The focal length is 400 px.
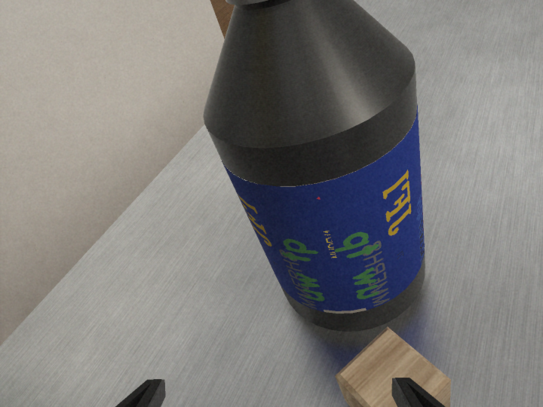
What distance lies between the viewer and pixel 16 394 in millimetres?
196

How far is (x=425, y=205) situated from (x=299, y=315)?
88 mm

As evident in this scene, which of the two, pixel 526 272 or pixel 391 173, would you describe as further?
pixel 526 272

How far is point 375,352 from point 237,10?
0.379 ft

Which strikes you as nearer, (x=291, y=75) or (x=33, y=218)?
(x=291, y=75)

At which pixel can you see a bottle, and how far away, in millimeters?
(324,154), 107 millimeters

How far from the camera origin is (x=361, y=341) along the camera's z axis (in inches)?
6.52

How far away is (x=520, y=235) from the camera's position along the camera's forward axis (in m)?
0.18

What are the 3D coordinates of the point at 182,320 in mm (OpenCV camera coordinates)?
(-45, 59, 199)

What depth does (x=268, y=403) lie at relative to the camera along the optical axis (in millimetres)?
158

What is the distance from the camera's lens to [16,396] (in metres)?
0.20

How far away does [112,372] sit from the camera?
189mm

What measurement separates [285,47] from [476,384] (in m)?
0.13

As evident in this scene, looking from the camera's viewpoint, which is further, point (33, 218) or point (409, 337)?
point (33, 218)

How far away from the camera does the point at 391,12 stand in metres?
0.40

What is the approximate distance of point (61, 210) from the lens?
59.8 centimetres

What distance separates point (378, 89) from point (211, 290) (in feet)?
0.46

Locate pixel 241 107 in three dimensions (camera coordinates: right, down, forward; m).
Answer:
(-0.008, -0.027, 0.110)

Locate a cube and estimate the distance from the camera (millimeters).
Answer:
[385, 364], 131 millimeters
